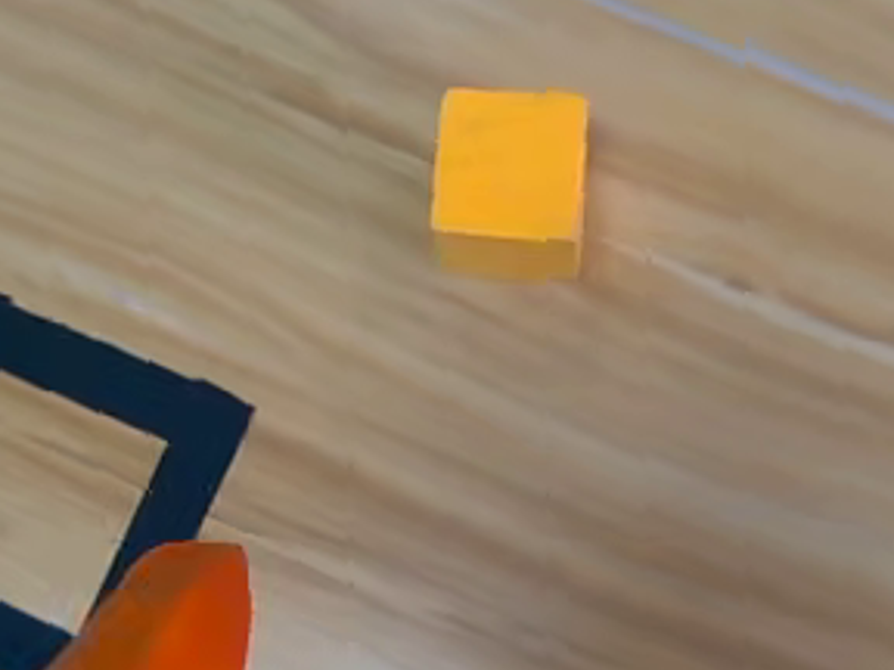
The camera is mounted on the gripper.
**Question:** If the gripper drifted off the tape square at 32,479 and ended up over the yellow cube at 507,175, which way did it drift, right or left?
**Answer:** right

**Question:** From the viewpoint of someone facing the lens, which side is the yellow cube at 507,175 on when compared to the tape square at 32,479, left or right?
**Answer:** left

